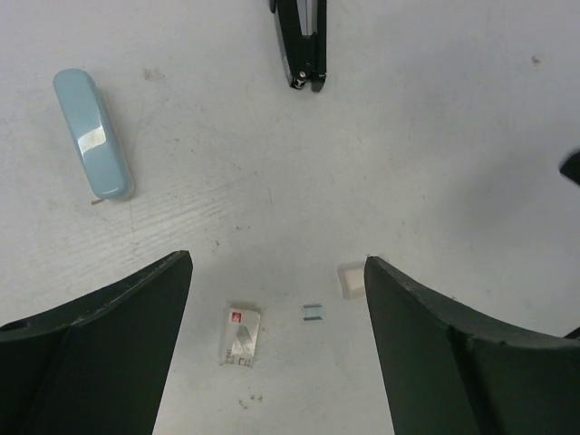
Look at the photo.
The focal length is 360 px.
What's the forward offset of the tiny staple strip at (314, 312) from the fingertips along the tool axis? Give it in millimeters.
74
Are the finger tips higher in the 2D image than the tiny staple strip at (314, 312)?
yes
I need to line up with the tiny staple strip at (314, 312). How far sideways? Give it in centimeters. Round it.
3 right
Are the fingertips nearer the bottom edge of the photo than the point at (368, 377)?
no
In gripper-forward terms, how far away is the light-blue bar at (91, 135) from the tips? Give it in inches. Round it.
6
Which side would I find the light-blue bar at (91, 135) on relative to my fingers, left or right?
left
